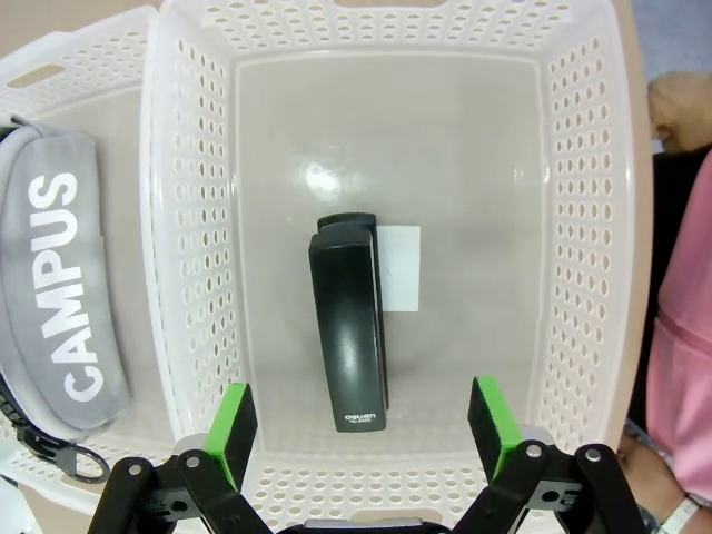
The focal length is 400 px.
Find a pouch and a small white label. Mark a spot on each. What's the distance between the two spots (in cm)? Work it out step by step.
Pouch: at (61, 288), depth ≈ 20.7 cm
Small white label: at (399, 268), depth ≈ 23.3 cm
Difference in the image plane ≈ 21.2 cm
Depth difference = 23.3 - 20.7 = 2.6 cm
Distance = √(difference in the image plane² + depth difference²) = √(21.2² + 2.6²) = 21.4 cm
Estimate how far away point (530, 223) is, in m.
0.222
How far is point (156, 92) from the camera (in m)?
0.148
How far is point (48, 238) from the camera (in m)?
0.195
